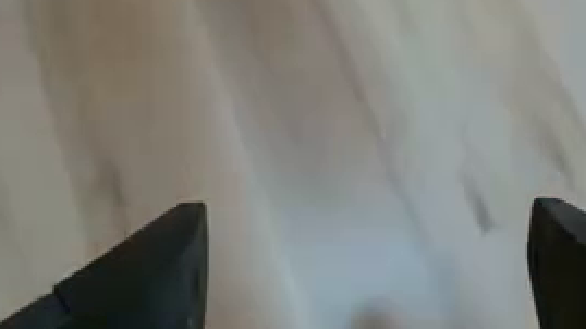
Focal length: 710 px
viewer distance to the point at <417, 282> (mm)	174
measured distance the point at <417, 282> to the point at <434, 110> (mm)	46
the point at <214, 142> camera distance (mm)	180
